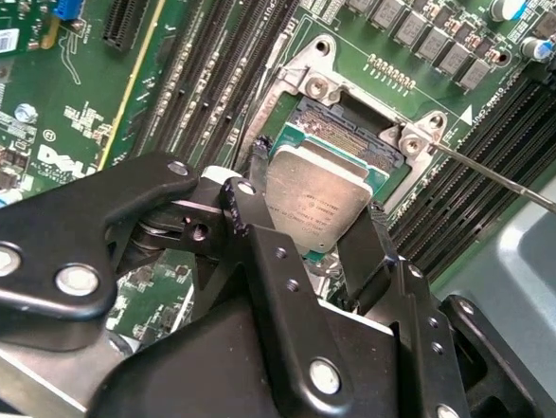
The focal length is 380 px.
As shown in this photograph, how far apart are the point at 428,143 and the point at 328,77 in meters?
0.050

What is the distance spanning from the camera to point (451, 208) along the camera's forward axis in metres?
0.169

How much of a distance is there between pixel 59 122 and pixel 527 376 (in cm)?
18.6

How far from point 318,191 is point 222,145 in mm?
47

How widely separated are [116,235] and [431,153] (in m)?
0.128

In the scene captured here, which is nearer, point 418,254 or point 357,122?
point 357,122

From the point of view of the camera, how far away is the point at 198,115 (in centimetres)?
15.3

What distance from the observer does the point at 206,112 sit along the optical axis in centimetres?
15.2

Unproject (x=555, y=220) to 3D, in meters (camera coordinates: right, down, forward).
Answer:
(0.123, 0.005, 0.161)

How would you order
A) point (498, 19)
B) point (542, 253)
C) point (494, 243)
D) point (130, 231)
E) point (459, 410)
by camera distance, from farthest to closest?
point (494, 243) > point (542, 253) > point (498, 19) > point (130, 231) > point (459, 410)

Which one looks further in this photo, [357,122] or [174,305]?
[174,305]

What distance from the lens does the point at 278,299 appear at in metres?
0.073

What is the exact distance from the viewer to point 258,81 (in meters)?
0.146

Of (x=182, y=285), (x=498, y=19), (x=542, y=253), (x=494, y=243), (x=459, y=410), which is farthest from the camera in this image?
(x=182, y=285)

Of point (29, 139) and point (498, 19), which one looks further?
point (29, 139)

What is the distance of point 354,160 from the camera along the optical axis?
145 millimetres

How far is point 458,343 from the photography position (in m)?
0.108

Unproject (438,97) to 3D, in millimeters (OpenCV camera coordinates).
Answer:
(64, -45, 149)

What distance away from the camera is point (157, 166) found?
0.102m

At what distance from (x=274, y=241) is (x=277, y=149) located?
0.188ft

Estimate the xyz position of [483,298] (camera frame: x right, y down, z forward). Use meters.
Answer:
(0.096, 0.042, 0.171)

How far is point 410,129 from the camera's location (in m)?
0.149
